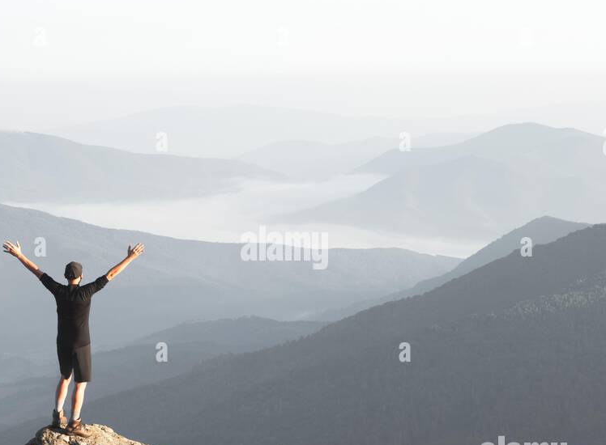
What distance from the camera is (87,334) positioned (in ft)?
59.4

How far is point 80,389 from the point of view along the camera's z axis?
18172mm

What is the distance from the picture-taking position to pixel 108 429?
20.1 meters

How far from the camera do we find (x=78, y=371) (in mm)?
17837

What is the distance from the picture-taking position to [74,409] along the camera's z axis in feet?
58.6

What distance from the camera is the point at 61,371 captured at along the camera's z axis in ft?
56.5

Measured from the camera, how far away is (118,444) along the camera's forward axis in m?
19.3
